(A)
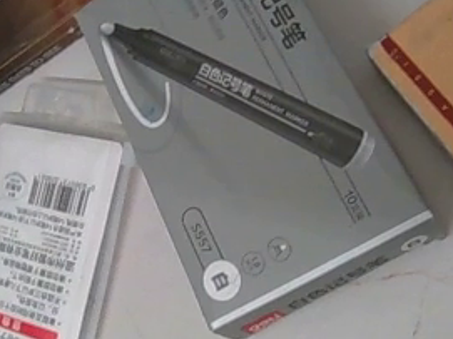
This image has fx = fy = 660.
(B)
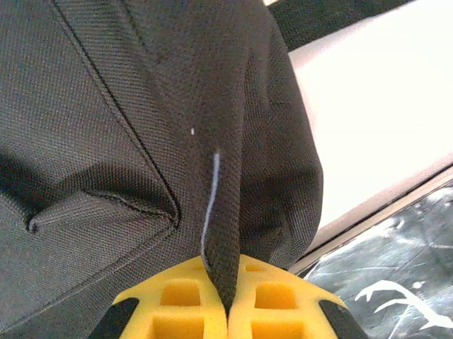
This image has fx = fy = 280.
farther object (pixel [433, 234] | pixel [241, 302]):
Pixel [433, 234].
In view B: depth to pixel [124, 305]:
6.1 cm.
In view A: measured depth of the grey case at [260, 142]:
23.4 cm.
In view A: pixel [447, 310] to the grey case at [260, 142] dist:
8.6 cm.
